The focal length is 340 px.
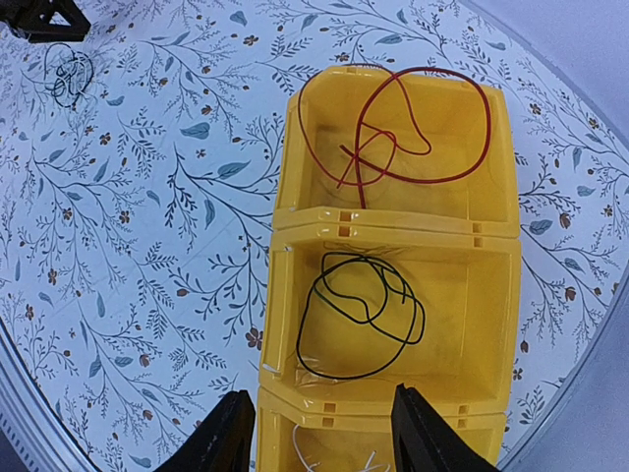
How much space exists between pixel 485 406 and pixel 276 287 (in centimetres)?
17.1

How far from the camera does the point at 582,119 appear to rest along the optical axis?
0.968 feet

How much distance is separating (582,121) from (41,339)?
0.683 metres

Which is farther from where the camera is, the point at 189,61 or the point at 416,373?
the point at 189,61

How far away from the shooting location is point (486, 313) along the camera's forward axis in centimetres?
22.3

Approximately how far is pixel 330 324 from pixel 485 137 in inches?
7.74

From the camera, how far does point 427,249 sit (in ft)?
0.679

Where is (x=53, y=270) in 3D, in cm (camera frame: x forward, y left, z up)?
(29.8, 29.7, -4.1)

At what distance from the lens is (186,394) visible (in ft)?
0.883

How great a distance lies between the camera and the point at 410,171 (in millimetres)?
288

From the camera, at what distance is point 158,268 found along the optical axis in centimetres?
29.1

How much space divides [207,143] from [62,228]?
20.0cm

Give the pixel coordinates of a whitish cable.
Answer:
[307, 461]

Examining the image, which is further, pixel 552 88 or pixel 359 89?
pixel 552 88

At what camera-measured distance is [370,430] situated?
18.3cm

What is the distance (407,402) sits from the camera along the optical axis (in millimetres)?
84

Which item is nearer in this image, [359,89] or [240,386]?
[359,89]

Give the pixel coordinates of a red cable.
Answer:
(413,118)

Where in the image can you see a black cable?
(370, 322)

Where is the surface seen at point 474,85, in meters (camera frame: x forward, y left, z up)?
(0.218, -0.120, 0.113)

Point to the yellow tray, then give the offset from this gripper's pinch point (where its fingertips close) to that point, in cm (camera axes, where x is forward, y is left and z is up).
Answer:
[393,224], offset (11.3, -4.7, 5.8)
